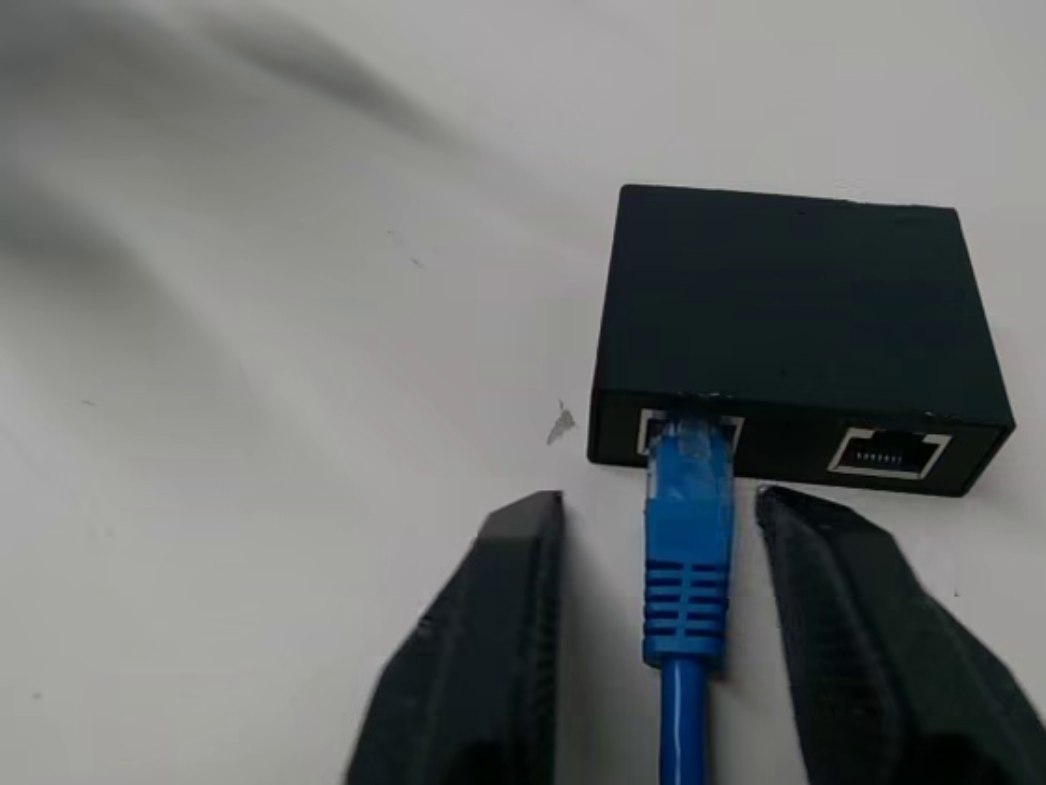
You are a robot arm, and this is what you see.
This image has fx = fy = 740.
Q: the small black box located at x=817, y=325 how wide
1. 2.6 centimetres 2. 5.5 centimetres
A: 2
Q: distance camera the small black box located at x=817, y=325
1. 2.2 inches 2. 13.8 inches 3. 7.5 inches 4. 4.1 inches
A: 4
